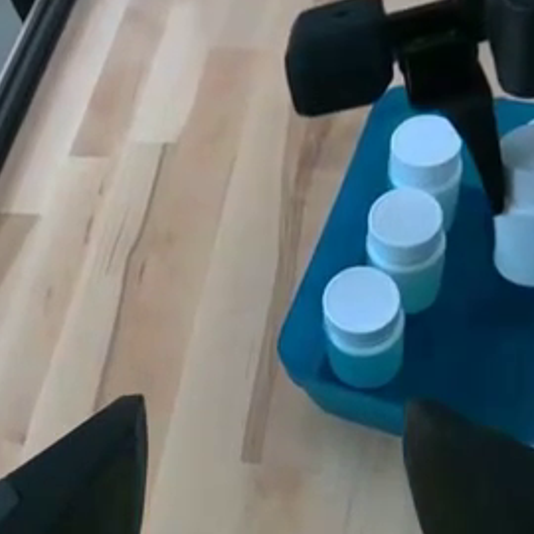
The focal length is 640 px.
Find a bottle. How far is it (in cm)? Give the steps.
Pixel: (404, 216)
Edge pixels: (366, 247), (444, 254)
Apparent size = √((444 − 366)² + (254 − 247)²) = 78 px
Real size ≈ 4.0 cm
Distance = focal length × real size / apparent size = 640 × 4.0 / 78 = 32.8 cm
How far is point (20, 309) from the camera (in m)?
0.433
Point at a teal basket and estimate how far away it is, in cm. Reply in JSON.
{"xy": [493, 339], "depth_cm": 35.2}
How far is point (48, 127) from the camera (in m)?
0.508
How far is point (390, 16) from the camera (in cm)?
24.0
